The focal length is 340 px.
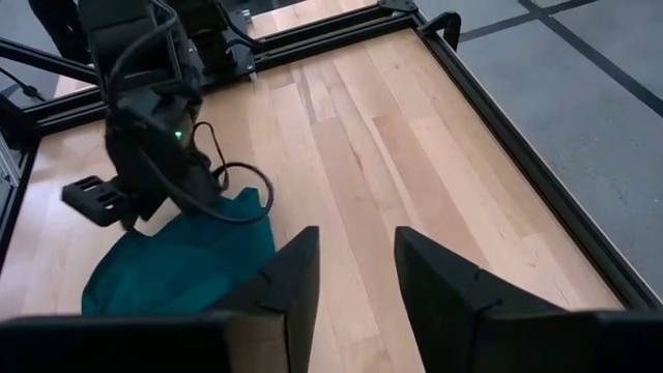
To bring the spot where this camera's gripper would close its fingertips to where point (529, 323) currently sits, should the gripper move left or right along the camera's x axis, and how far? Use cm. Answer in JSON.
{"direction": "right", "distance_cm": 1.8}

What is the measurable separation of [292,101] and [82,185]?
0.327 m

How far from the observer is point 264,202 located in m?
0.460

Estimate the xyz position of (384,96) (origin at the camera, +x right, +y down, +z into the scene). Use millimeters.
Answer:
(88, -141, 537)

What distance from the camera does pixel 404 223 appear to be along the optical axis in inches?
16.39

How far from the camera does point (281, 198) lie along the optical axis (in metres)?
0.460

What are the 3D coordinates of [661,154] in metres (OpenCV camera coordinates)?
(1.330, -0.121, 1.338)

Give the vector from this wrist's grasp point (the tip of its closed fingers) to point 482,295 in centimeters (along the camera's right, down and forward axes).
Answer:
(1.9, 0.3, -4.5)

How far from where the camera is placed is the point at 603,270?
349 millimetres

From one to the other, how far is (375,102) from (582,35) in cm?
186.9

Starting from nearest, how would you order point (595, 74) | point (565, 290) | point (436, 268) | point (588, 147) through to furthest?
point (436, 268), point (565, 290), point (588, 147), point (595, 74)

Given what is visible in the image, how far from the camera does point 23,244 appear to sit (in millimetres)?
477

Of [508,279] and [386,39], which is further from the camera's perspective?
[386,39]

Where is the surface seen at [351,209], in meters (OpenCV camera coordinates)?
(0.029, 0.032, 0.436)

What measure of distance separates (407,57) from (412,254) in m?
0.557

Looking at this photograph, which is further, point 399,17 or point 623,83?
point 623,83

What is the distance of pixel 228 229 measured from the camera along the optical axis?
0.434 meters

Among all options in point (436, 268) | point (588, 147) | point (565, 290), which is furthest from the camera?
point (588, 147)

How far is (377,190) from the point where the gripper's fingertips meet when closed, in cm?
34.1

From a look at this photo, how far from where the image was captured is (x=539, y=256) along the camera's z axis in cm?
37.2

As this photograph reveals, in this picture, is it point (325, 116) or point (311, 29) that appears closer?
point (325, 116)

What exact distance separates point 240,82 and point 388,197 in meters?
0.353

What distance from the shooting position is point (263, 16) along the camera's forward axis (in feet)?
2.327

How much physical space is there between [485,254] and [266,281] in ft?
1.215

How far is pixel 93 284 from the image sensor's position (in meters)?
0.412

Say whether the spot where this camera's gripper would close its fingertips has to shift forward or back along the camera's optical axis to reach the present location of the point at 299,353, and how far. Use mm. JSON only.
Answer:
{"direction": "back", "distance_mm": 38}

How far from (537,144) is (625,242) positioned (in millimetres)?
483
